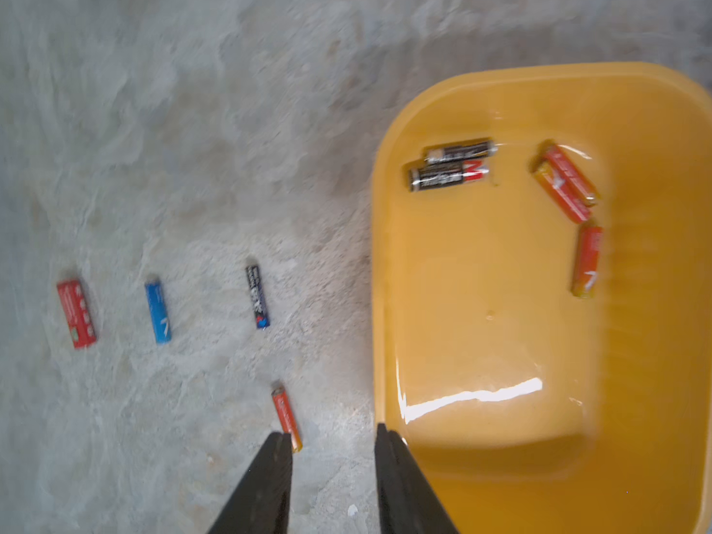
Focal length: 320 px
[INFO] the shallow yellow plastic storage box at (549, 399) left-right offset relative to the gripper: 6 inches right.
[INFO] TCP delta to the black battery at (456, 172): 3 inches right; 2 inches up; 5 inches forward.
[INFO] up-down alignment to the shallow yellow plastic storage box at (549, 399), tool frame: 4 inches down.
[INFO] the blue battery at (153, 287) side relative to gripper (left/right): Left.
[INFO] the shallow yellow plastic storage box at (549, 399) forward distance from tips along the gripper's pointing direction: 4 inches.
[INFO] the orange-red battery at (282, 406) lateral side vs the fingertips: Left.
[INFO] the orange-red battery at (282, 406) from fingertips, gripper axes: 2 inches left; 4 inches down; 4 inches forward.
